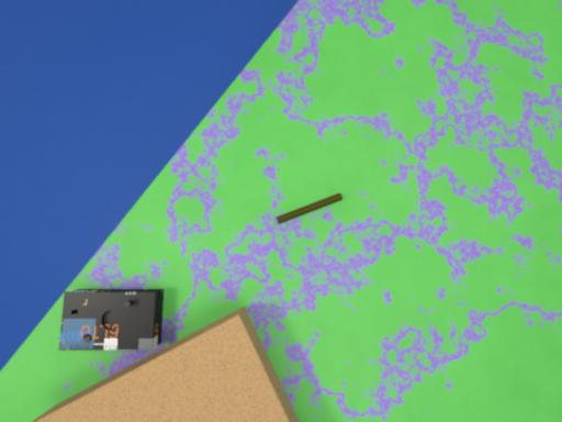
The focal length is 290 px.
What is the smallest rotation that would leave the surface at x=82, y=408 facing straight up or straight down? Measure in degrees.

0 deg

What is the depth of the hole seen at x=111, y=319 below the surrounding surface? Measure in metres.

0.004 metres

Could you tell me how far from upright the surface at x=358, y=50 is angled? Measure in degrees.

90 deg

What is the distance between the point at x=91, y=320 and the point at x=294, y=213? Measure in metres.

0.215 metres

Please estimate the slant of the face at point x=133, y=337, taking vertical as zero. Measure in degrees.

90 deg

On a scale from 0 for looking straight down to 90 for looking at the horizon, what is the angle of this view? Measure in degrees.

8 deg

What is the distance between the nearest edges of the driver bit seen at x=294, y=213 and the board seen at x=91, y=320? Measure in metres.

0.133 metres

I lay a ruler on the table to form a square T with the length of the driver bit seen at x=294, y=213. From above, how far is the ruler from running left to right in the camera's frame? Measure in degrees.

65 deg

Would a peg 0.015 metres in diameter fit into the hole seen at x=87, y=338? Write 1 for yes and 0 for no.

0

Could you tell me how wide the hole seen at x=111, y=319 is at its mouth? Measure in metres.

0.018 metres

